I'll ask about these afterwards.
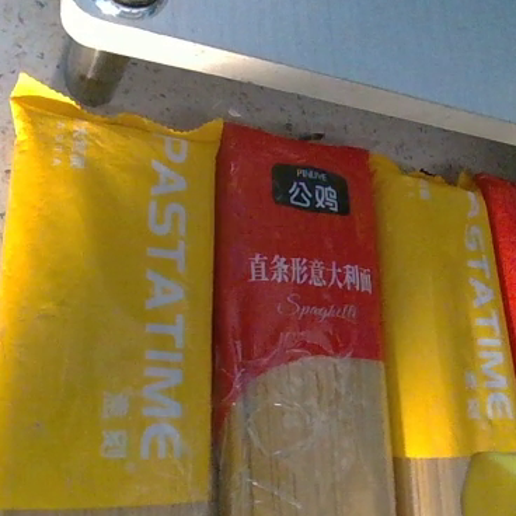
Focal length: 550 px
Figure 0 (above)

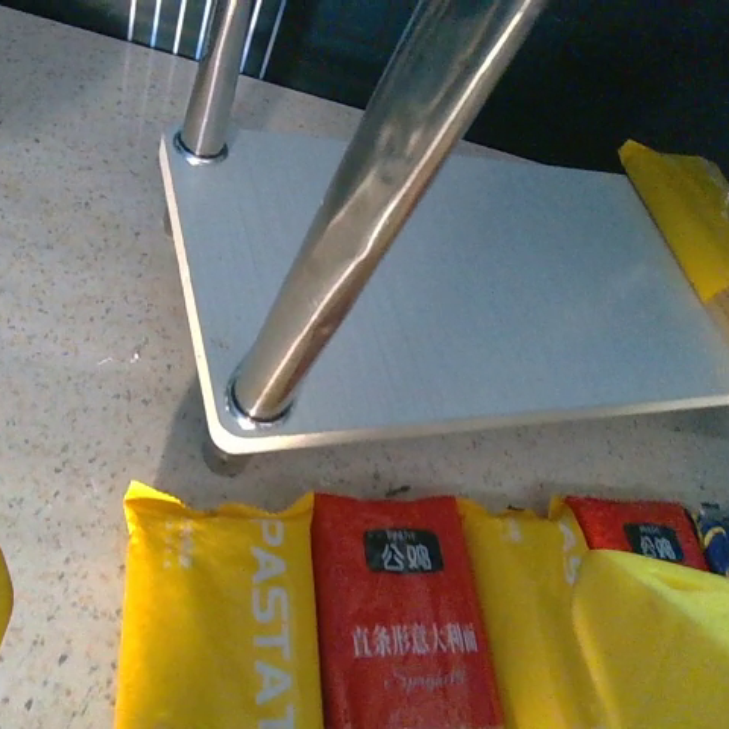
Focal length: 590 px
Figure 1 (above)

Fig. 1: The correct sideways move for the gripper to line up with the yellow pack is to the left.
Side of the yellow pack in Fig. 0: left.
